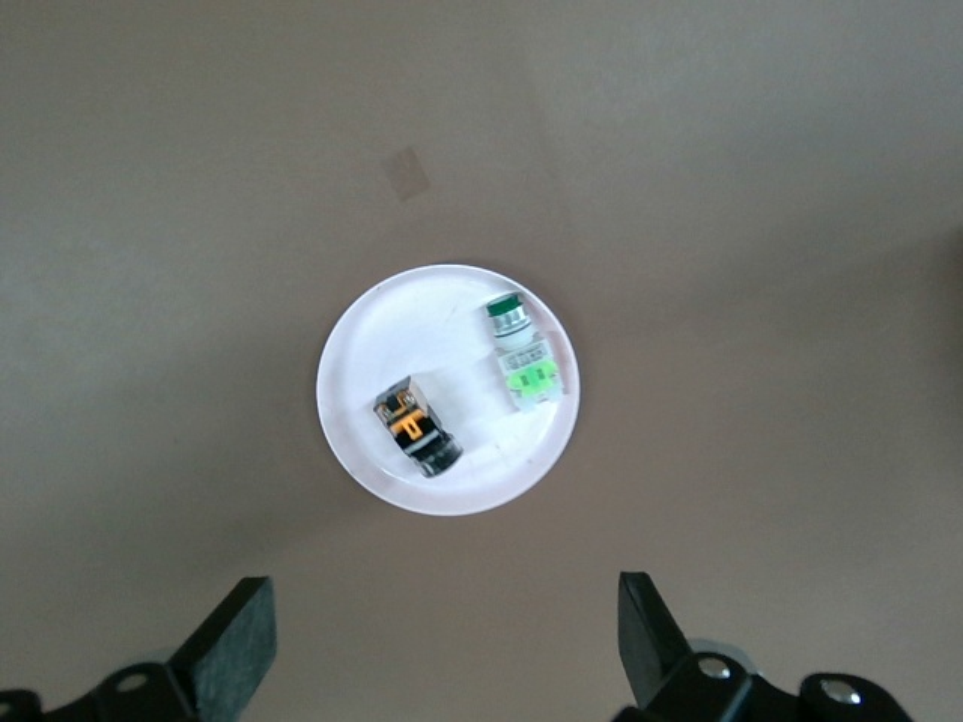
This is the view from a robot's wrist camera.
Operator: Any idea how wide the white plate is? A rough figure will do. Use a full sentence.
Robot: The white plate is approximately 19cm in width.
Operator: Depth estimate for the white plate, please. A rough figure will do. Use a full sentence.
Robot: The camera sees the white plate at a depth of 41cm.
